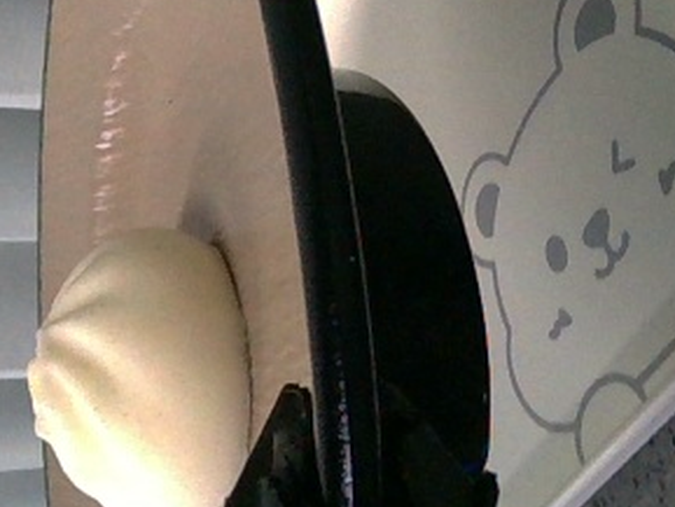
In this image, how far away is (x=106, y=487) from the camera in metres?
0.170

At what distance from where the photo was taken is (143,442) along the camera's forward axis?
0.542 ft

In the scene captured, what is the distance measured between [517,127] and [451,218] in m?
0.127

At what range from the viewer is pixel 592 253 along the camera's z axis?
0.235 m

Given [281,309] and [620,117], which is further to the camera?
[620,117]

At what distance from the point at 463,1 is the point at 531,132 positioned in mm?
58

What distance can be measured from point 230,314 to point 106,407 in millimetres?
28

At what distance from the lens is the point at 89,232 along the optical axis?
9.99 inches

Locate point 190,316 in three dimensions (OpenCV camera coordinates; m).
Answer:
(-0.027, 0.012, 0.171)

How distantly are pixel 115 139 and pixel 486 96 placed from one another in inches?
4.41

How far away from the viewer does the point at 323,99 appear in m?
0.082

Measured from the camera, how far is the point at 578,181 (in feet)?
0.784

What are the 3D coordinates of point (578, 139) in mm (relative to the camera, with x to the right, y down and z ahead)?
(60, -29, 239)

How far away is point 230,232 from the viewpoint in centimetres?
18.0

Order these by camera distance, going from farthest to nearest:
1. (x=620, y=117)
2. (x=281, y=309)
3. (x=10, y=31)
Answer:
(x=10, y=31), (x=620, y=117), (x=281, y=309)

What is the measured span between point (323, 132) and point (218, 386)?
96mm

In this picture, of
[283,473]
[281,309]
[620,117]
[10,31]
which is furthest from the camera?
[10,31]

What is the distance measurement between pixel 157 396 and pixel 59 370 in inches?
0.84

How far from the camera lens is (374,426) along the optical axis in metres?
0.079

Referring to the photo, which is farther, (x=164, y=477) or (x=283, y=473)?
(x=164, y=477)

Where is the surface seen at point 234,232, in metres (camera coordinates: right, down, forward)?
(-0.020, -0.004, 0.177)

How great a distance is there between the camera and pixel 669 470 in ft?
0.700

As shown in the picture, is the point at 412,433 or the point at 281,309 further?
the point at 281,309
